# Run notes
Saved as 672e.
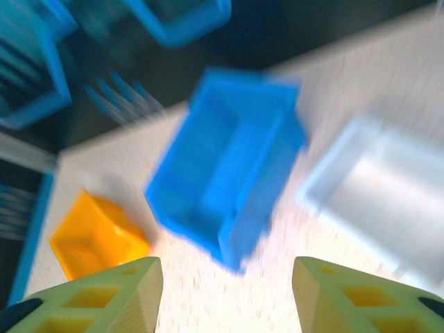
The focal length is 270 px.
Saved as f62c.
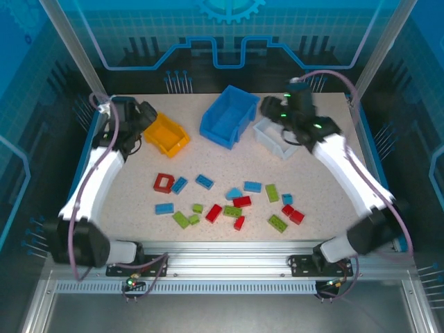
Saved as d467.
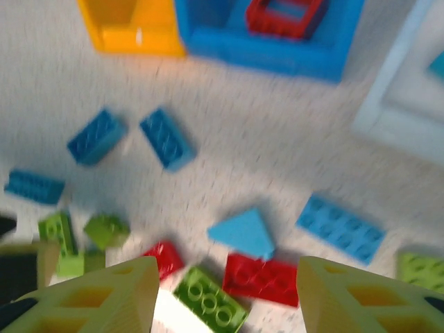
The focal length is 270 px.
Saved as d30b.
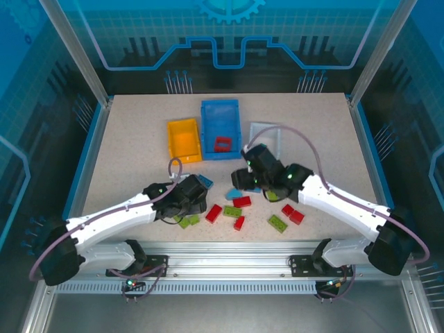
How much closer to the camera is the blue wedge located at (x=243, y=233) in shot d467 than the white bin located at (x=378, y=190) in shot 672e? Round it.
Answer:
11 cm
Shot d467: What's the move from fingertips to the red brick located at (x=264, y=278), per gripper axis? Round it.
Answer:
Right by 3 cm, then down by 11 cm, then forward by 9 cm
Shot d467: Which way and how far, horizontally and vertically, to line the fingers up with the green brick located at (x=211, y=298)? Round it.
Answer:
Left by 1 cm, then down by 13 cm
